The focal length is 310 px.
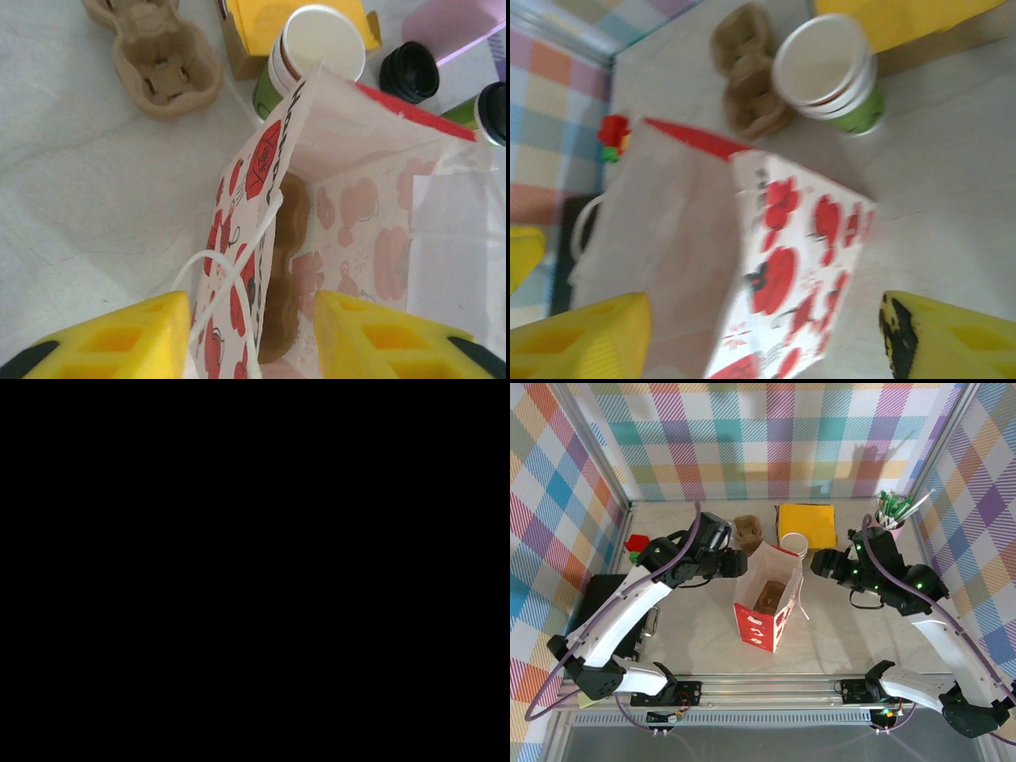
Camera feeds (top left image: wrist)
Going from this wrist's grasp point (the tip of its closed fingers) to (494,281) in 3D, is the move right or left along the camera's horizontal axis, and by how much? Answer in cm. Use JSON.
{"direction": "right", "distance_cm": 14.1}

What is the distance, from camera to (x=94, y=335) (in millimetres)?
67

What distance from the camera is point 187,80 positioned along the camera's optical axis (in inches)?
14.79

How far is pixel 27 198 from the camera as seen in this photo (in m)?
0.33

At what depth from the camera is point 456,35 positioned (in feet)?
1.50

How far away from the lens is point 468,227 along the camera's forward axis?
18.9 cm

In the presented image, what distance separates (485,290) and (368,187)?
123mm

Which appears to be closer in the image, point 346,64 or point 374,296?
point 374,296

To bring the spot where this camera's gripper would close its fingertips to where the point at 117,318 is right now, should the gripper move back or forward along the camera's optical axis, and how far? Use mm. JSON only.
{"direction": "back", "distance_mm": 20}

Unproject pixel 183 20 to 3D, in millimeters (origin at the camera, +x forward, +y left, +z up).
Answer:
(344, 72, 190)

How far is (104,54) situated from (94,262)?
0.804 ft

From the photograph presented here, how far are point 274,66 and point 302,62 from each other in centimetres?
3.4

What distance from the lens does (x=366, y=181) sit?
0.28 metres

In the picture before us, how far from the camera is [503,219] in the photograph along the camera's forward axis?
0.18 m

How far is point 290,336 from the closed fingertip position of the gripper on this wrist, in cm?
28.5

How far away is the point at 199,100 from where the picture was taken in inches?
13.36

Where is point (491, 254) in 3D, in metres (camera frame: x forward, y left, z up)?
(0.181, -0.143, -0.037)

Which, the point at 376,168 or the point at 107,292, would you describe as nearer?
the point at 376,168

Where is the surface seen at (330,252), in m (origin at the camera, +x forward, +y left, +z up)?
(0.326, -0.086, -0.065)

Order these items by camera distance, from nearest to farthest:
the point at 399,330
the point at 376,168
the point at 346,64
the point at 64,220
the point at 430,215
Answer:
1. the point at 399,330
2. the point at 430,215
3. the point at 376,168
4. the point at 346,64
5. the point at 64,220

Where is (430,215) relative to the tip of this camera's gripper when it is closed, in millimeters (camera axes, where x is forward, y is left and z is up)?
(119, -124, 18)

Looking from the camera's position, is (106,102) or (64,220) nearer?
(64,220)

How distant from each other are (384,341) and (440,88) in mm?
592

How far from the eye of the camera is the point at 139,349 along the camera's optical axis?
6.1 centimetres

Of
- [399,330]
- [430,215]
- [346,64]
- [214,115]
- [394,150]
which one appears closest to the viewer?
[399,330]

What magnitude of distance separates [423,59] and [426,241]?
38.7 cm

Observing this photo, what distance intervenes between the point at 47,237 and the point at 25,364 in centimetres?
32.2
